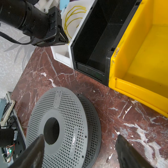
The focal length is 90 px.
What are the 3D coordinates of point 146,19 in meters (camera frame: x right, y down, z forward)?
(0.123, -0.118, 0.194)

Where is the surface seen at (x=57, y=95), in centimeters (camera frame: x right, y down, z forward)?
(-6.8, 2.8, 23.8)

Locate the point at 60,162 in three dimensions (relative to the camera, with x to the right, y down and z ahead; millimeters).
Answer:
(-47, 143, 181)

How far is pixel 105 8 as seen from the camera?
248 mm

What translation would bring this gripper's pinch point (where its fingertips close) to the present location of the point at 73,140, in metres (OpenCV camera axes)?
(-0.015, 0.051, 0.086)

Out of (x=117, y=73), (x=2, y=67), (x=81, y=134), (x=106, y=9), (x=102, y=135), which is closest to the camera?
(x=81, y=134)

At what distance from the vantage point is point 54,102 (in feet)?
0.776

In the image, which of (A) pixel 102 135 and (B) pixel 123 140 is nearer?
(B) pixel 123 140

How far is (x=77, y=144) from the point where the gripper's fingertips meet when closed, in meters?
0.096

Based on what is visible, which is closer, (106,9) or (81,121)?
(81,121)

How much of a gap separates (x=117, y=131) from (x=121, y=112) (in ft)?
0.129

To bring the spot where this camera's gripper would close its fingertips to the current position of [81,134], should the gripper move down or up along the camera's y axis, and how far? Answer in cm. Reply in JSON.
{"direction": "down", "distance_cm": 3.7}

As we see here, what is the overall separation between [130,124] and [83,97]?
0.127 metres

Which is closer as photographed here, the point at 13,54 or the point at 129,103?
the point at 129,103

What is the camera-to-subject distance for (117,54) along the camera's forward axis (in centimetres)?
16.8

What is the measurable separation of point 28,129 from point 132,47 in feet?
1.059

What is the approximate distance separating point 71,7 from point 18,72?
51.3 cm

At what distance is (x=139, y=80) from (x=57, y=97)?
0.190m

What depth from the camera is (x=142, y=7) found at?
0.558 ft

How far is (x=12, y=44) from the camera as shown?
0.524 m

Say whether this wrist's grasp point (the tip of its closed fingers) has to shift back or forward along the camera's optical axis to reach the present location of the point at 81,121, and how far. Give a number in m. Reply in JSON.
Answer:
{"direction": "forward", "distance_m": 0.088}

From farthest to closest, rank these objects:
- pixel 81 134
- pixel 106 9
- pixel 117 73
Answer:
pixel 106 9
pixel 117 73
pixel 81 134

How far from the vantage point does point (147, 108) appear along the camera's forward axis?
0.625ft

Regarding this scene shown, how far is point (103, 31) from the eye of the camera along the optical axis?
0.288 metres

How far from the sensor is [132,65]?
0.224 metres

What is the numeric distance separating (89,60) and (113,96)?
4.89 inches

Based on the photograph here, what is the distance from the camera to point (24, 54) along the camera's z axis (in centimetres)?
58.3
